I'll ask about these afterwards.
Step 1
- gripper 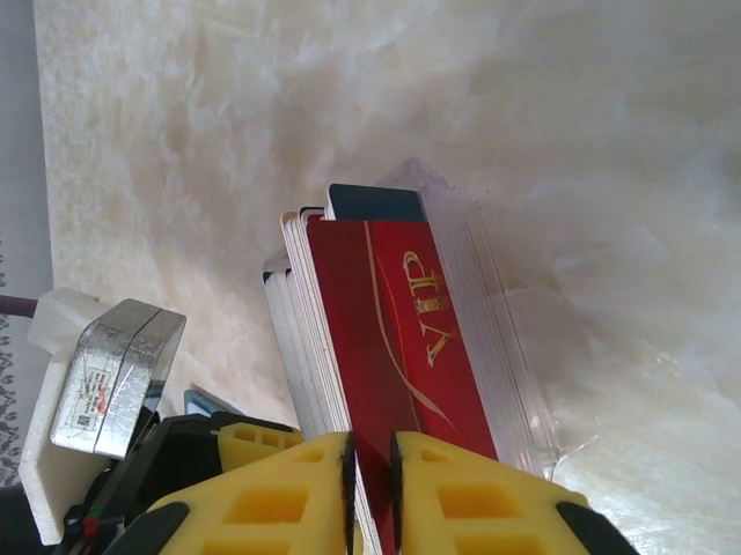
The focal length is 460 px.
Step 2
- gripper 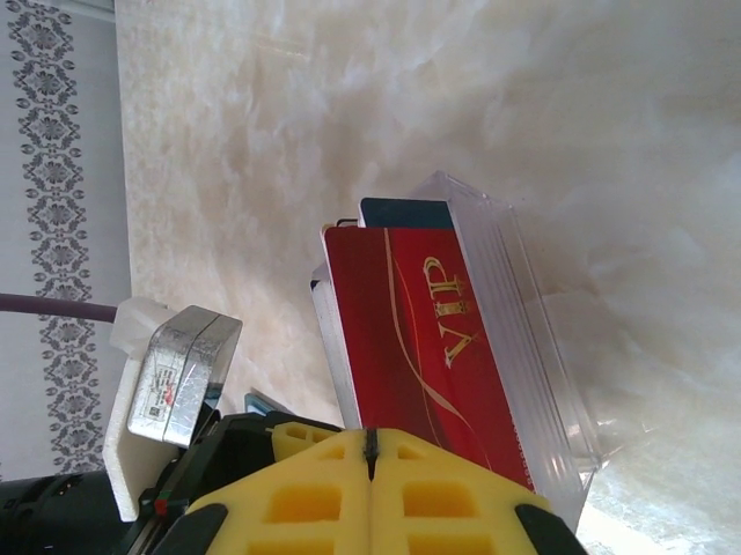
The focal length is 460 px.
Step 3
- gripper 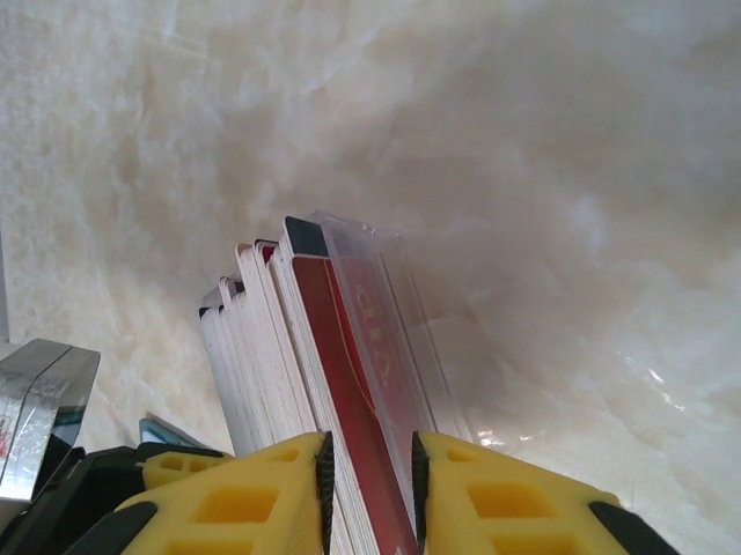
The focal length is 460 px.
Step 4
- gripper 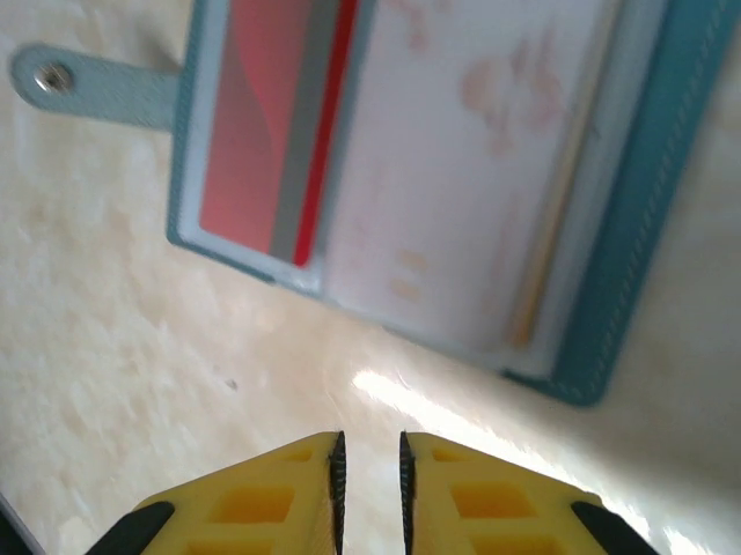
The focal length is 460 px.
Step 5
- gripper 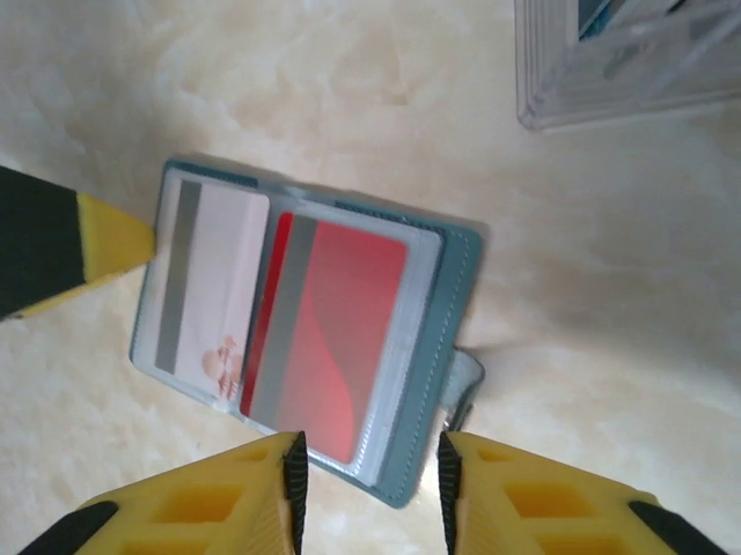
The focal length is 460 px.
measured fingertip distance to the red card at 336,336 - 3.2 inches.
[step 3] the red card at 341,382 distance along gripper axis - 1.2 inches.
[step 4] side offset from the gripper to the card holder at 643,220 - 2.3 inches to the right.
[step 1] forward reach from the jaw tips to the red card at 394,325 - 1.1 inches.
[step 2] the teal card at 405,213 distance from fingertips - 2.8 inches.
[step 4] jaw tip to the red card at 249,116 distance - 4.2 inches.
